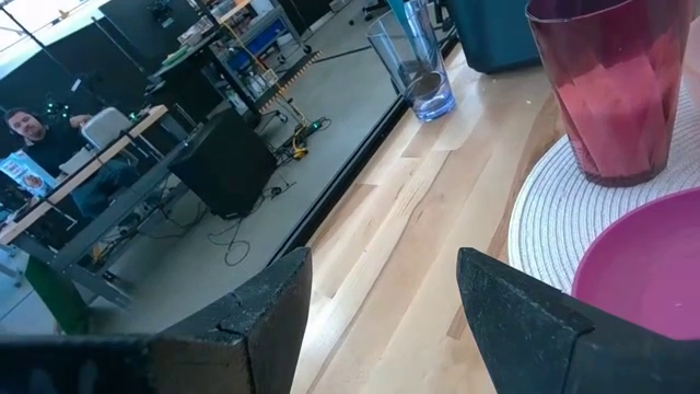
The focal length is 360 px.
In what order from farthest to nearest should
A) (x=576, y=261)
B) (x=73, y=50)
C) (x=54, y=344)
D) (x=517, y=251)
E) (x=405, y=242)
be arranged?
(x=73, y=50), (x=405, y=242), (x=517, y=251), (x=576, y=261), (x=54, y=344)

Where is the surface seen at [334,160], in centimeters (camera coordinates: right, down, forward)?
(-12.8, -26.8, 238.8)

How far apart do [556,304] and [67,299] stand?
313.1 cm

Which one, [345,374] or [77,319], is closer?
[345,374]

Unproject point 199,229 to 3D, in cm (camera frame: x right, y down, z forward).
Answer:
(-119.1, 22.5, 274.1)

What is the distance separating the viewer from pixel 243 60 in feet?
11.545

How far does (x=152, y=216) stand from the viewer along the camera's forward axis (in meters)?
2.808

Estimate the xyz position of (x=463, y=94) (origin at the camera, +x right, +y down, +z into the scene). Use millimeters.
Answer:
(164, -157, 526)

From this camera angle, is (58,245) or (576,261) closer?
(576,261)

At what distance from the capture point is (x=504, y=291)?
0.257 feet

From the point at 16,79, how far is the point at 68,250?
1.492 meters

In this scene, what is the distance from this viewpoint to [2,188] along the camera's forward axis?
2187mm

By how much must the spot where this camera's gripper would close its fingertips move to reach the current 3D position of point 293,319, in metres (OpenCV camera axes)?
(-0.025, 0.010, -0.024)

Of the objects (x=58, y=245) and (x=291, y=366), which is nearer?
(x=291, y=366)

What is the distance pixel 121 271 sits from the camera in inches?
115.69

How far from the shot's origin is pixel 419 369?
0.904ft

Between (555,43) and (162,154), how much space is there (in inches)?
114.82

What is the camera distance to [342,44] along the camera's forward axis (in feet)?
13.745

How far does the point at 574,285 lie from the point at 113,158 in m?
2.859

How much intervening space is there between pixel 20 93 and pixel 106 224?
4.383 feet

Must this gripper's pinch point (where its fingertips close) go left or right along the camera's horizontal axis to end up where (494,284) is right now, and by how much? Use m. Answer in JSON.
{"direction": "right", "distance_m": 0.023}

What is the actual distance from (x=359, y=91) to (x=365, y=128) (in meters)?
0.680

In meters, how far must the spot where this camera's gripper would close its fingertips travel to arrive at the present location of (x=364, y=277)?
0.270

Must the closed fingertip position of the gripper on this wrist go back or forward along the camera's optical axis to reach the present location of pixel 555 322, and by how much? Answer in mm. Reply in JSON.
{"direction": "back", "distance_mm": 47}

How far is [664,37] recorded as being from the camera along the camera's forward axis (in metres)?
0.208

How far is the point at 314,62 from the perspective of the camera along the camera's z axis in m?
4.360

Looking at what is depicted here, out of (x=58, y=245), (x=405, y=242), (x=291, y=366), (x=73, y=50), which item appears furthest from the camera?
(x=73, y=50)
